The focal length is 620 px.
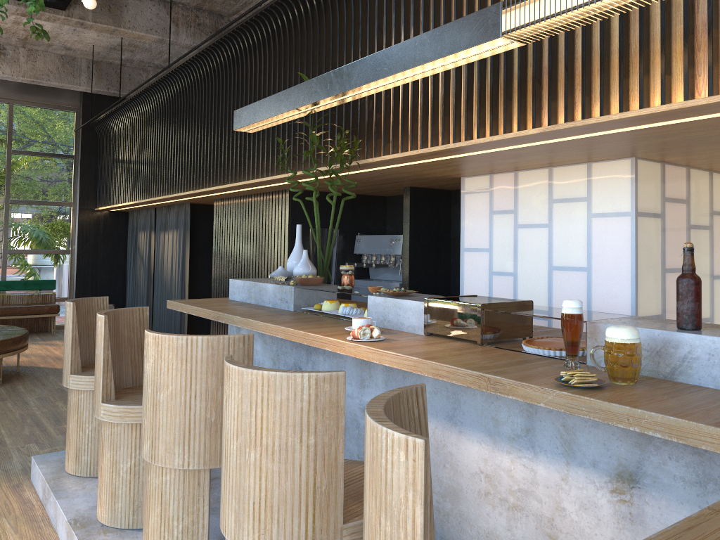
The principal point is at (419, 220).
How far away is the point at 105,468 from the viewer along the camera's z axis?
2.91 meters

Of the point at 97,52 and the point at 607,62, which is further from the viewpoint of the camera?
the point at 97,52

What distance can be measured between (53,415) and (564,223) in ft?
14.7

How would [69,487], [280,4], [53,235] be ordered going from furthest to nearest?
[53,235] > [280,4] > [69,487]

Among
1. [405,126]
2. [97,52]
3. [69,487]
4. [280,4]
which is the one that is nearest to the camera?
[69,487]

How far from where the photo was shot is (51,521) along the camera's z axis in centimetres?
324

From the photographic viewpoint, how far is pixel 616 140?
3309 mm

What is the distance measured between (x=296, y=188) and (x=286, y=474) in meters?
4.76

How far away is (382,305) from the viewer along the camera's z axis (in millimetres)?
3114

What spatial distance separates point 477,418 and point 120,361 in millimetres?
1863

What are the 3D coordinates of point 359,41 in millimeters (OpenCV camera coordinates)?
(-430, -1280, 4464)

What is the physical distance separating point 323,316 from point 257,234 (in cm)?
356

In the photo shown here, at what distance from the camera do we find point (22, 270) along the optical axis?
33.7 feet

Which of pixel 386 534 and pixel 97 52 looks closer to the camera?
pixel 386 534

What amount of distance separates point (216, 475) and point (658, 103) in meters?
3.05

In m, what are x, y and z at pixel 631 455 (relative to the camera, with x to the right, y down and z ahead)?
(0.69, 0.76, 2.02)

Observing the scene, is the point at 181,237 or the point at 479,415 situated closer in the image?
the point at 479,415

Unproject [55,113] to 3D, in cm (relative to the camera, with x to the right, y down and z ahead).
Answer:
(-619, -181, 1062)

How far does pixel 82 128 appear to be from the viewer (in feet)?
35.0

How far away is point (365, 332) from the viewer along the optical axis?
105 inches

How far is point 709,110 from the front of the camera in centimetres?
257

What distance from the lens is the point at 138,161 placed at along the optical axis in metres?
8.82

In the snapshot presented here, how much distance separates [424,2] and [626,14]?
1488 millimetres
